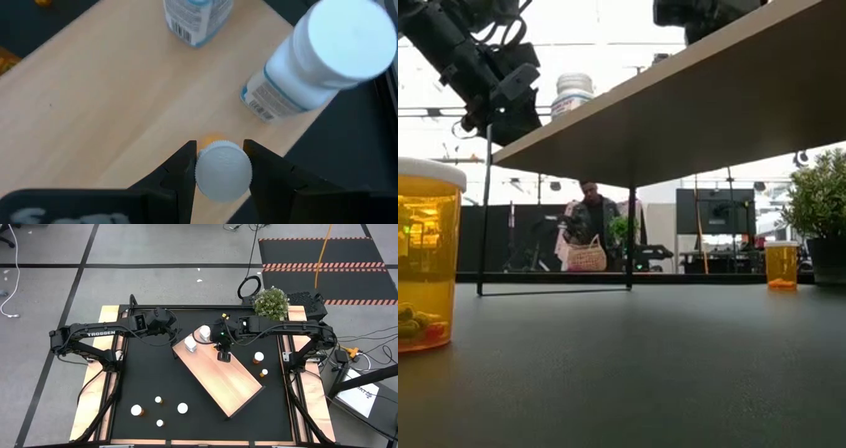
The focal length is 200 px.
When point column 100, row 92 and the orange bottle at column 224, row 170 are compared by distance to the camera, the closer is the orange bottle at column 224, row 170.
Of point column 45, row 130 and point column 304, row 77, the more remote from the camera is point column 45, row 130.
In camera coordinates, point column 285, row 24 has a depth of 17.5 cm.
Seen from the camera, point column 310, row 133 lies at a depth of 31.0 cm.
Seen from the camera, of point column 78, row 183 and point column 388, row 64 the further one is point column 78, row 183.
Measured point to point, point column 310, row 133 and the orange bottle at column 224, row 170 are 27.5 cm apart.
